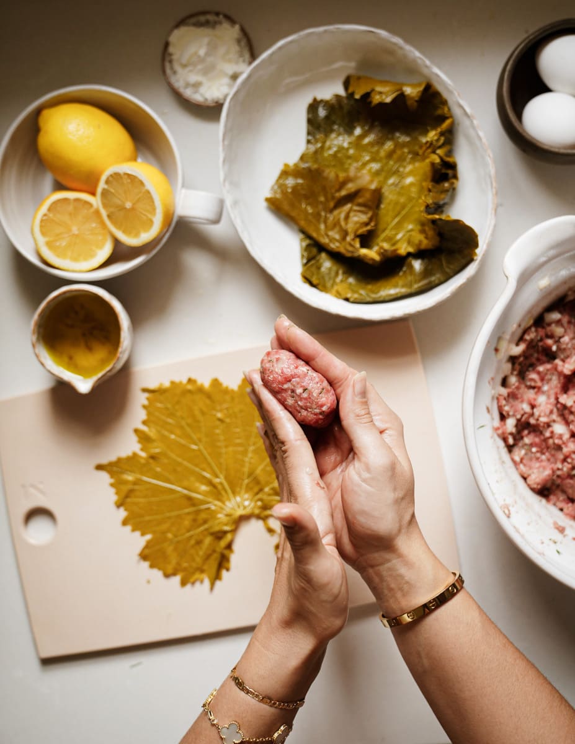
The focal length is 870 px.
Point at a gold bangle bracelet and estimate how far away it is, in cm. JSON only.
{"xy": [426, 605], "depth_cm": 60.2}
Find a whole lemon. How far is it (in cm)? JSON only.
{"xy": [81, 144], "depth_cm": 67.8}
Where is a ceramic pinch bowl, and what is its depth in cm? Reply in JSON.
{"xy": [72, 317], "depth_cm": 70.9}
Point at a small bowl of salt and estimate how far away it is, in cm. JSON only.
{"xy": [206, 57], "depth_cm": 71.3}
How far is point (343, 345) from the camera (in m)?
0.714
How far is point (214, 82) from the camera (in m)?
0.715
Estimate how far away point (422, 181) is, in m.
0.694
